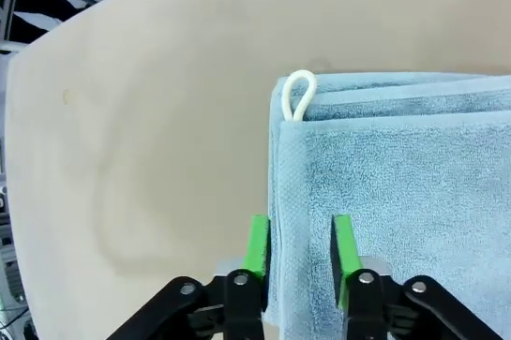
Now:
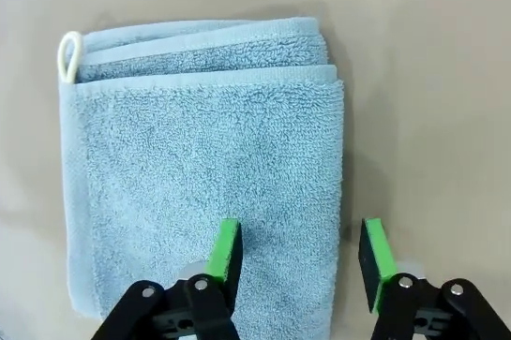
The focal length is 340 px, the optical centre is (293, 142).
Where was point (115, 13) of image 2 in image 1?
[339, 59]
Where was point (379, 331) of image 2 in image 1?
on the gripper
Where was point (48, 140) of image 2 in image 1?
[227, 182]
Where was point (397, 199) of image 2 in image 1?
out of view
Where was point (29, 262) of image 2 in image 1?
hidden
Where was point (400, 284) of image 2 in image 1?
on the gripper
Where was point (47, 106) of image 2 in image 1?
[231, 146]
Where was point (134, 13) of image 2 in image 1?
[363, 61]
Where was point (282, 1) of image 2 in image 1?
[503, 62]
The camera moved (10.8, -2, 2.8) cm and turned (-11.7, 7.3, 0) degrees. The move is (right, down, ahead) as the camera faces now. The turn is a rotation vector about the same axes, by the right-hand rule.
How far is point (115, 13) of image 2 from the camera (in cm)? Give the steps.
Match in image 1: (339, 59)
Lens distortion: too large to triangulate
Estimated depth ~ 17.2 cm
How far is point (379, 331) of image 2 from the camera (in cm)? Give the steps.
Match in image 1: it moves with the camera, so can't triangulate
Estimated depth ~ 7.8 cm
